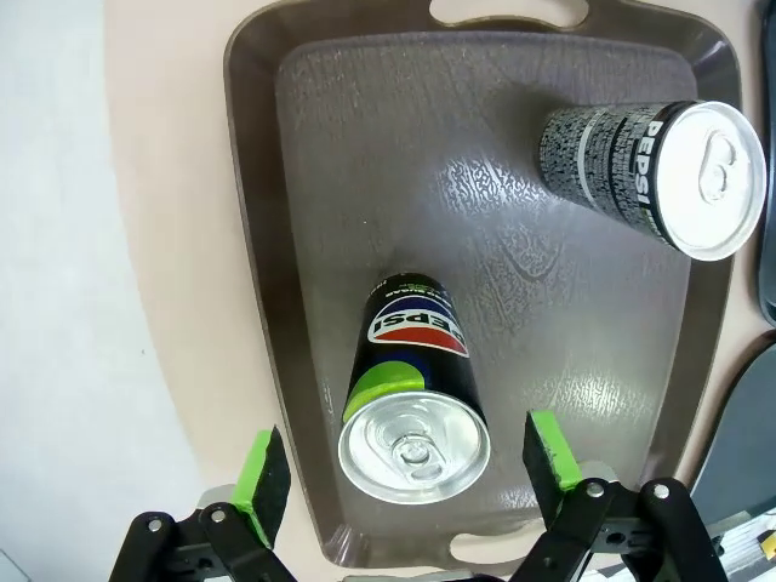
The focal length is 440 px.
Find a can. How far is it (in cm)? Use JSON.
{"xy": [414, 439], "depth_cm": 14.2}
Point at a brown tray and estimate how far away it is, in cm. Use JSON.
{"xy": [618, 294], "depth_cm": 24.9}
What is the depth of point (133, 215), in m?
0.231
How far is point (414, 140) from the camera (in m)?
0.217
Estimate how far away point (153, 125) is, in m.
0.212
